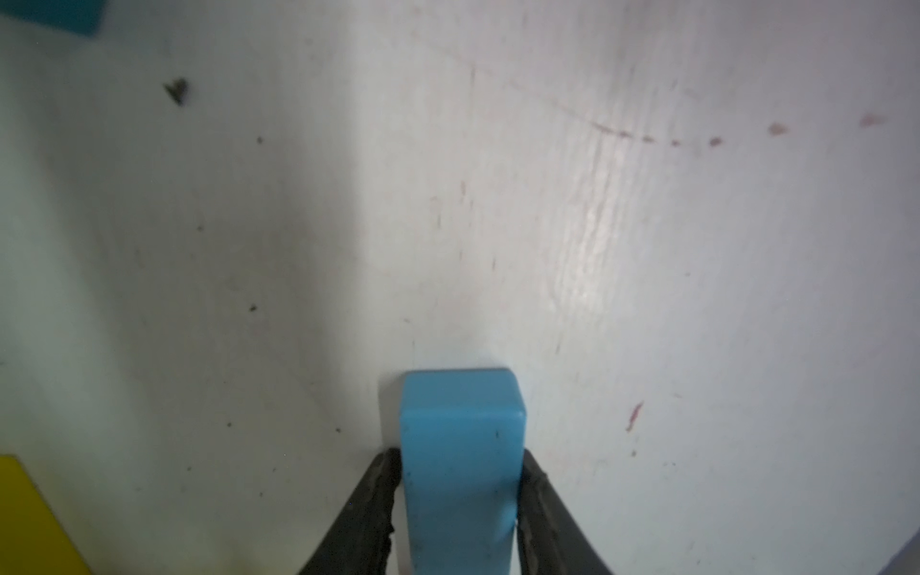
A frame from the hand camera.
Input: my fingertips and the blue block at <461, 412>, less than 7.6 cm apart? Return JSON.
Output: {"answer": true}
